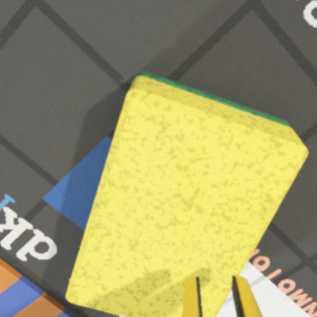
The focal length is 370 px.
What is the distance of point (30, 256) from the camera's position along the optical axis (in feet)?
0.530

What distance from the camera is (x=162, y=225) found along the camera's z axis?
12.0cm

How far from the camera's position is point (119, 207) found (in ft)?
0.386

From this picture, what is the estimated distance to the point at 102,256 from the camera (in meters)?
0.127

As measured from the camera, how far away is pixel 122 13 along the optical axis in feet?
0.379

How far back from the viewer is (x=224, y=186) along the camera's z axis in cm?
11.2

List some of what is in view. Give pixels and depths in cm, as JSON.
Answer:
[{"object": "sponge", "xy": [180, 201], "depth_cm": 11.5}]

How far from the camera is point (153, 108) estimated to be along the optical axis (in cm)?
10.2

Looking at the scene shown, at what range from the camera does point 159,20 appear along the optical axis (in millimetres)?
116
